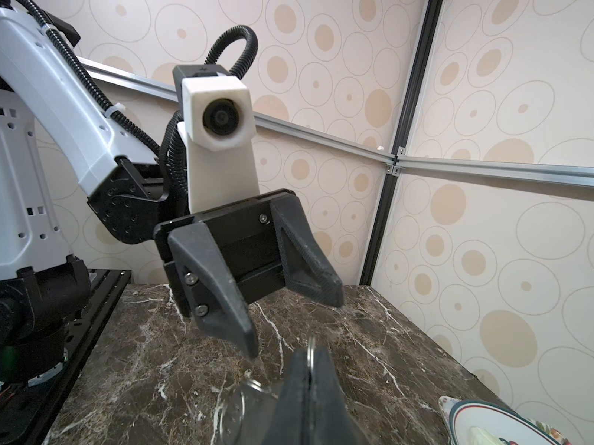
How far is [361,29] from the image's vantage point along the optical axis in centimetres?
70.4

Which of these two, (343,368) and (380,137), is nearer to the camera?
(343,368)

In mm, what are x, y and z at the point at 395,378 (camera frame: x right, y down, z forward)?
(190, 281, 470)

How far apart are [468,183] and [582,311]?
317 millimetres

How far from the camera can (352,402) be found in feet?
1.33

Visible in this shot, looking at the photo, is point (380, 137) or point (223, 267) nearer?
point (223, 267)

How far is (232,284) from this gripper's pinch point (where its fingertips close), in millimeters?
49

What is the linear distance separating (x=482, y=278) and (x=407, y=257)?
0.23 m

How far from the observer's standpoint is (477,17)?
0.63 meters

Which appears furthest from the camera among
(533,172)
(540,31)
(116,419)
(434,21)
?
(434,21)

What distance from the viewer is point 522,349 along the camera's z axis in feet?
1.56

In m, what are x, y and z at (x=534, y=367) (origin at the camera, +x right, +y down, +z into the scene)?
(0.461, 0.264, 0.457)

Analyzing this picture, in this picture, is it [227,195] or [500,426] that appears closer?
[227,195]

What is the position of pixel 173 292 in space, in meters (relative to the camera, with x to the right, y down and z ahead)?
(-0.081, 0.043, 0.170)

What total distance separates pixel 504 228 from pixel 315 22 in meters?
0.67

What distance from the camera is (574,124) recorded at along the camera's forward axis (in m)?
0.43

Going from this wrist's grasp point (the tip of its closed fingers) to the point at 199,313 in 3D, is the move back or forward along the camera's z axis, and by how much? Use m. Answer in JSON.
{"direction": "forward", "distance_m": 0.061}

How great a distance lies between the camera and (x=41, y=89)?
0.24m

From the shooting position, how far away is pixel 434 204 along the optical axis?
27.46 inches

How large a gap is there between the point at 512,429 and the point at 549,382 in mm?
133

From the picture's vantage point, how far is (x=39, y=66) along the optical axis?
238mm

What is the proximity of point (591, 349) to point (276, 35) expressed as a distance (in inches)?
34.73

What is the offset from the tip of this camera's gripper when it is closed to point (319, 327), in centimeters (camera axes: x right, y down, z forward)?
(5.1, 18.0, 48.7)

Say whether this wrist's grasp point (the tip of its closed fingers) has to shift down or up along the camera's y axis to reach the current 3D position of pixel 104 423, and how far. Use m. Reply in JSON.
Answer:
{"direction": "down", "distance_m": 0.178}

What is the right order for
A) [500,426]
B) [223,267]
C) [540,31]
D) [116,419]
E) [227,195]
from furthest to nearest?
[540,31]
[500,426]
[116,419]
[227,195]
[223,267]

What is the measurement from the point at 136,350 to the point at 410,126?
0.90m

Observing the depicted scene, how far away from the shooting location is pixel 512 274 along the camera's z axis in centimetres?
50.4
